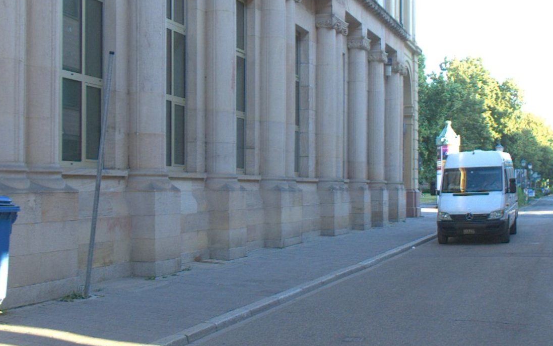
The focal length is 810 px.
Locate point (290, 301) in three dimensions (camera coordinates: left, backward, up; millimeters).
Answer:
(-198, -11588, -1742)

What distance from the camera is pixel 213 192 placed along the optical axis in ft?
51.1

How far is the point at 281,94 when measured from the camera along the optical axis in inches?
731

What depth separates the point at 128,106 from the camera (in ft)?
42.6

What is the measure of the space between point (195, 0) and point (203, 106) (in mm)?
1935

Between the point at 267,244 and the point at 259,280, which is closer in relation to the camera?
the point at 259,280

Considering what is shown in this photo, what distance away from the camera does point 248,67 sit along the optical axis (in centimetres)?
1843

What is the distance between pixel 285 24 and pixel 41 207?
33.5 feet

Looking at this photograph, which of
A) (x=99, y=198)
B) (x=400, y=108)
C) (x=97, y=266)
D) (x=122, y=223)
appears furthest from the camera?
(x=400, y=108)

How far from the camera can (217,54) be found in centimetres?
1573

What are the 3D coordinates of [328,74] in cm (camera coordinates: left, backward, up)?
(-146, -2279, 261)

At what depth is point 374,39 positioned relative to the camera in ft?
94.3

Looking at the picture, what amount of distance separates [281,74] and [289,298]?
26.0 feet

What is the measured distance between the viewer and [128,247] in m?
12.6

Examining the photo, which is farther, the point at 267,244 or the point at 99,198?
the point at 267,244

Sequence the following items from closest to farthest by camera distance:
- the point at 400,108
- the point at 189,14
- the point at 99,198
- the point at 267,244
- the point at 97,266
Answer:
the point at 99,198 → the point at 97,266 → the point at 189,14 → the point at 267,244 → the point at 400,108

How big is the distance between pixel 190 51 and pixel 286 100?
3796 millimetres

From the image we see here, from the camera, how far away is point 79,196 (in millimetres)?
11409

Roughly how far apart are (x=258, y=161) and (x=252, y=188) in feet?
2.33

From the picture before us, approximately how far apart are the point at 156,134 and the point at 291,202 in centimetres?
646

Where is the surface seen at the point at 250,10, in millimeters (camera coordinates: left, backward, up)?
(585, -18386, 3485)

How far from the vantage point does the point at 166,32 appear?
1323 cm
